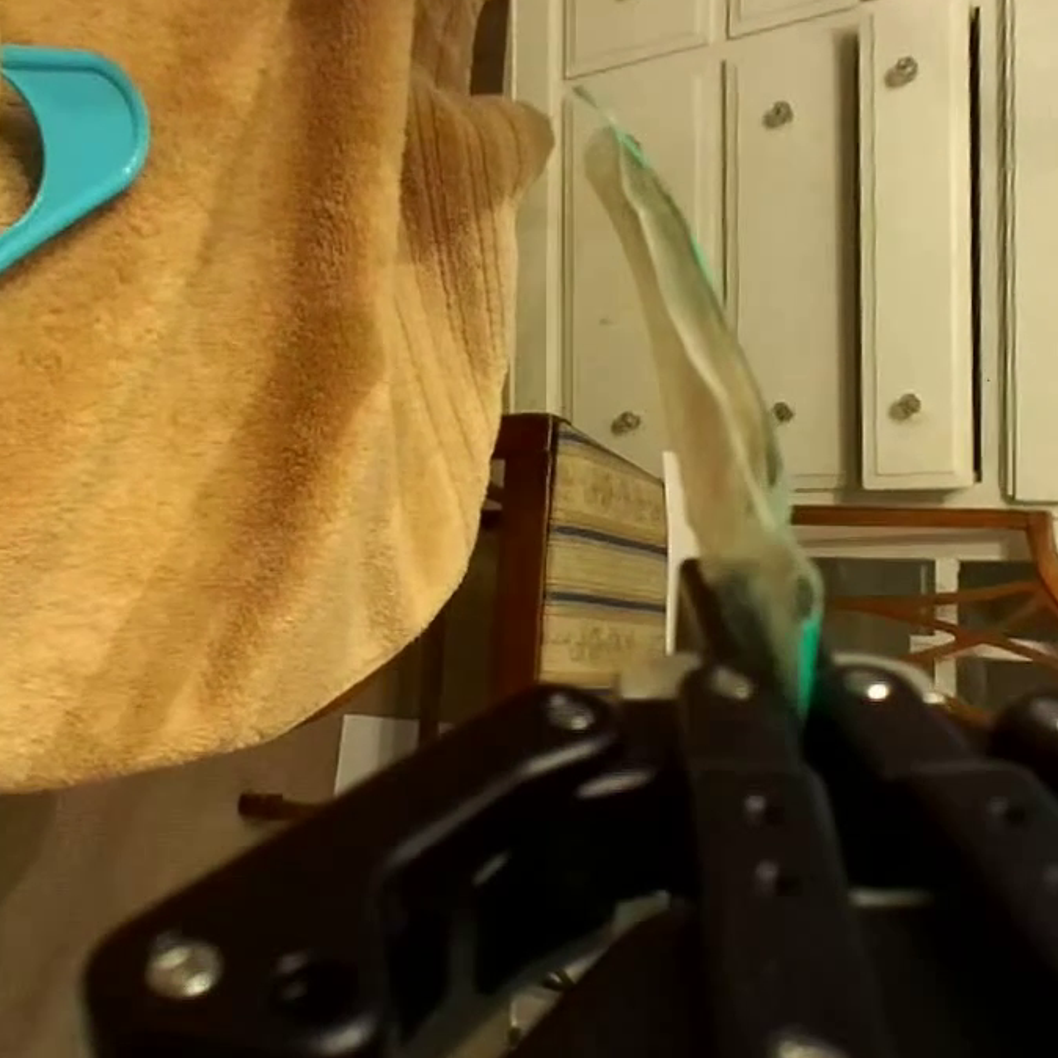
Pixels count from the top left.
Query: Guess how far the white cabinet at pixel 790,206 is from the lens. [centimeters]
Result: about 163.9 cm
